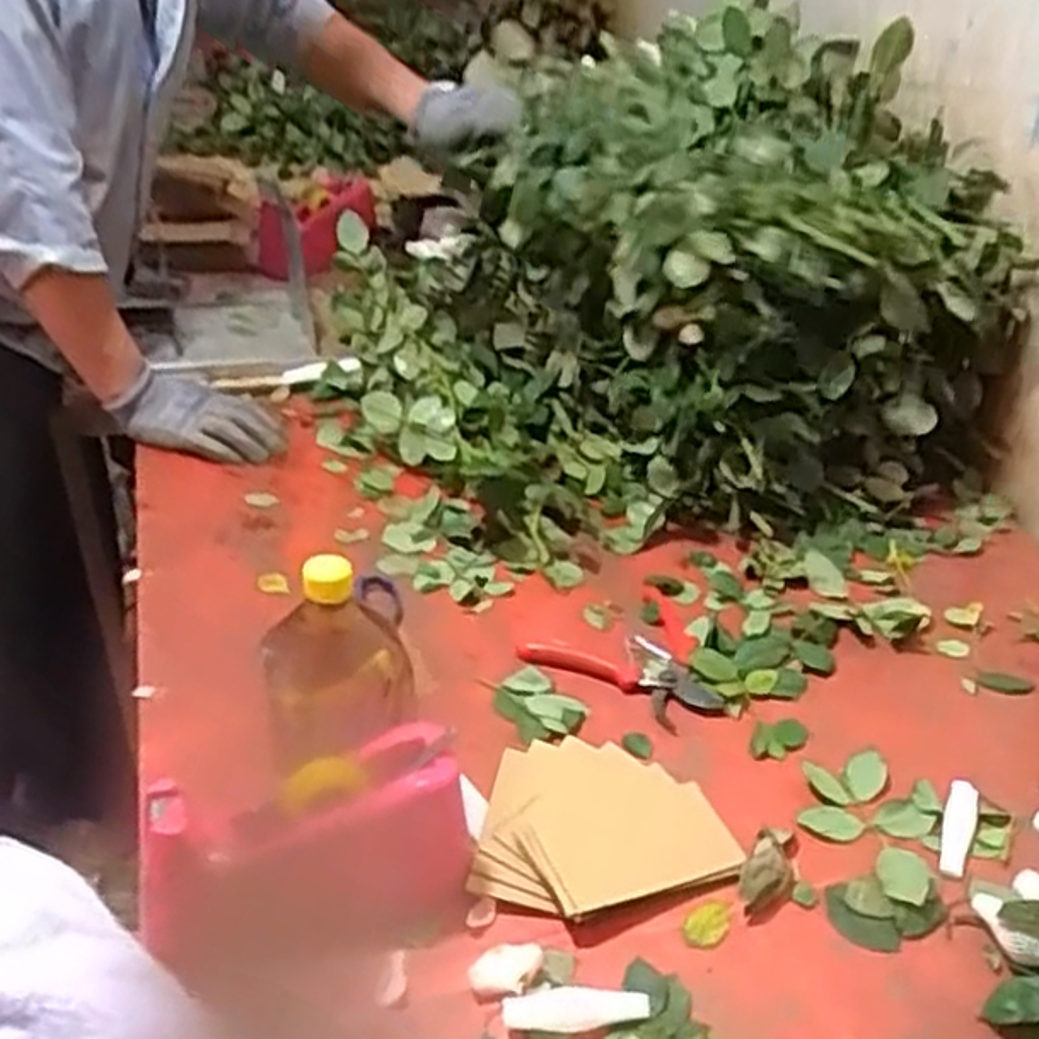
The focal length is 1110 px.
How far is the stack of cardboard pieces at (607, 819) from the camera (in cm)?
81.1
